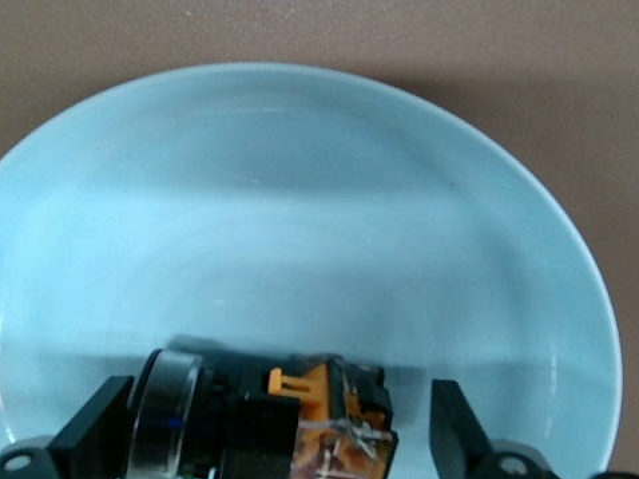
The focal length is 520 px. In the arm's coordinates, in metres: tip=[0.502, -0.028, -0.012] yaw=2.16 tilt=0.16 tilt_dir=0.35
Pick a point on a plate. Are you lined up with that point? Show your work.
Plate: pixel (261, 209)
Where the gripper would land: (288, 393)
Error right in the picture ≈ -0.005 m
Error up in the picture ≈ 0.063 m
Picture right, in the arm's axes = (cos(yaw), sin(yaw)) = (cos(2.16), sin(2.16)) = (-0.556, 0.831)
Picture up, in the arm's axes = (-sin(yaw), cos(yaw)) = (-0.831, -0.556)
Move = error right · picture right + error up · picture up = -0.005 · (-0.556, 0.831) + 0.063 · (-0.831, -0.556) = (-0.050, -0.039) m
Target = tip + move = (0.502, -0.028) + (-0.050, -0.039) = (0.452, -0.067) m
Distance to move = √((-0.050)² + (-0.039)²) = 0.063 m
Lined up (within 0.02 m)? 0.063 ≥ 0.02, so no
